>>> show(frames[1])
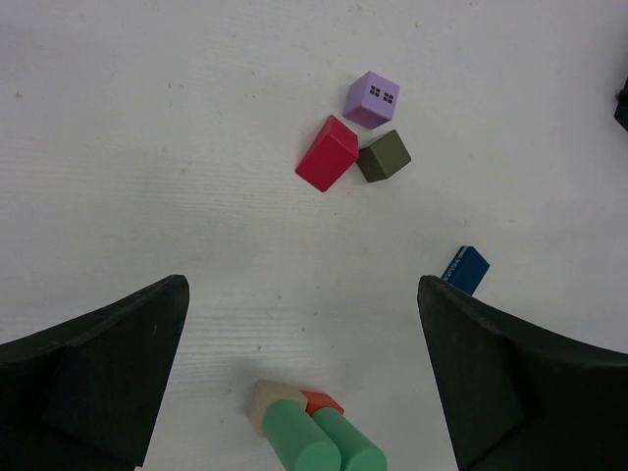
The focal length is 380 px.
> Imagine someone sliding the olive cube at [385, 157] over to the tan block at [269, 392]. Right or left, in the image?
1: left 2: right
1
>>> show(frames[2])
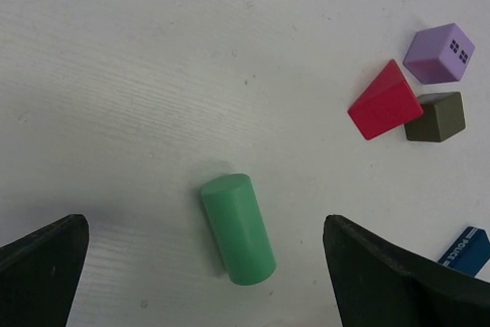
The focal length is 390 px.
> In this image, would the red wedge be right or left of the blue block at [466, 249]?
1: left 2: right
1
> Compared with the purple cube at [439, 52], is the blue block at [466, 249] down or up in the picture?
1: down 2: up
1
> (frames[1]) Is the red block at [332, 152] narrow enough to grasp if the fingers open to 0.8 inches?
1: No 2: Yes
1
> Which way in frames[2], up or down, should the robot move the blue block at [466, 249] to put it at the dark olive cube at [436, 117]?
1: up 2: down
1
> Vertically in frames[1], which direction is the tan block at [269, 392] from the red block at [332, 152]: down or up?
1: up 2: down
2
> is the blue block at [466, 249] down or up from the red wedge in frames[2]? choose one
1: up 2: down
2
